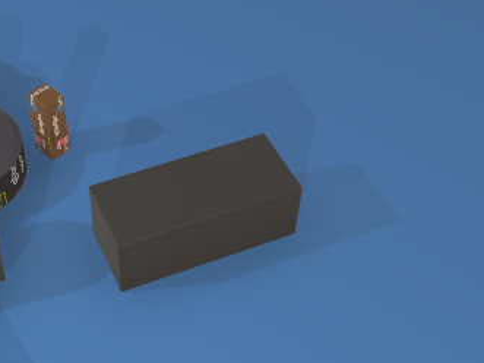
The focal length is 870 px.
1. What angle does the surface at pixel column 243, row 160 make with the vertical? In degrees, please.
Around 90°
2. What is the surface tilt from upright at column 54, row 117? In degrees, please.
Around 1°
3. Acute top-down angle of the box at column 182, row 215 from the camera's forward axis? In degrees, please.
Around 61°
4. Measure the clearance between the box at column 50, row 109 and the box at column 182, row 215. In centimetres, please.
Around 7.0 cm
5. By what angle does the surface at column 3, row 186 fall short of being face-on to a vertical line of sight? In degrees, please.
Around 90°
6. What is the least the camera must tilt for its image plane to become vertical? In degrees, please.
Around 47°
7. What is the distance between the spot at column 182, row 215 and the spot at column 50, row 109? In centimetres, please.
Around 12.3 cm
